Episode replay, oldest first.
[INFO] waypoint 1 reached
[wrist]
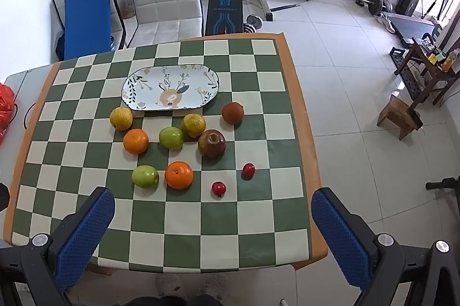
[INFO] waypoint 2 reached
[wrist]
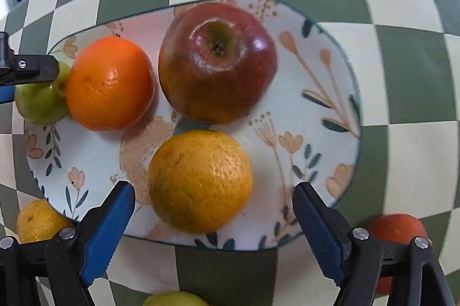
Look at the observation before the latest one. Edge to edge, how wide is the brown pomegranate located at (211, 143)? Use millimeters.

~64 millimeters

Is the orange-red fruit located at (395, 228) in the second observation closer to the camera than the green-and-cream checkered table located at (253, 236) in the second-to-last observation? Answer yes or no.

yes

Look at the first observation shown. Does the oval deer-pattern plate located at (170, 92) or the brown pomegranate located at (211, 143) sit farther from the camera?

the oval deer-pattern plate

